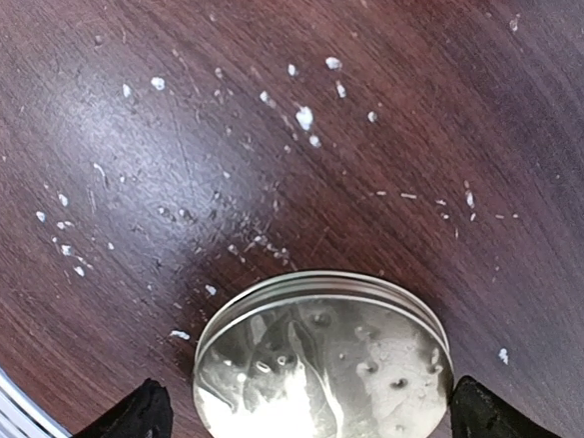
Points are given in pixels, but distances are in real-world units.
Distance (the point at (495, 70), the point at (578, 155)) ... 4 cm
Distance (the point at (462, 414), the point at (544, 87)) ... 10 cm
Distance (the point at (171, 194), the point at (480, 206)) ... 9 cm
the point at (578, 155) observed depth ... 8 cm
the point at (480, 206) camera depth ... 8 cm
